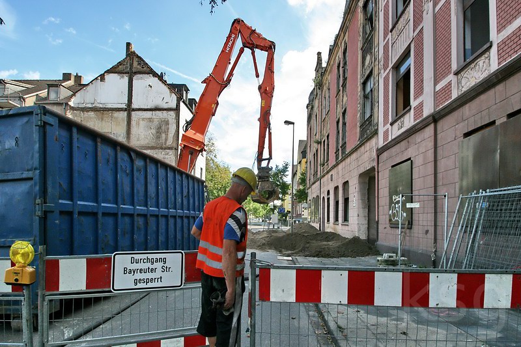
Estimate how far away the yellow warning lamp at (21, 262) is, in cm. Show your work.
Edges: (20, 240), (20, 285)
Physical size ≈ 34.4 cm
Size in pixels = 285 - 240 = 45 px
Focal length ≈ 380 px
Depth = focal length * physical size / size in pixels = 380 * 34.4 / 45 = 290.5 cm
